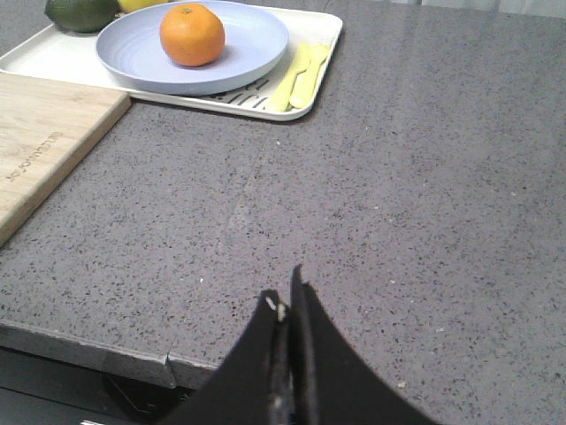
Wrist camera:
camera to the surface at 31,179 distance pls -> 362 mm
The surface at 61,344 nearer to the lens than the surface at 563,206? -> yep
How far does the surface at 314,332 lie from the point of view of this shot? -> 88 mm
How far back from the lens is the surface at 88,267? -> 317 mm
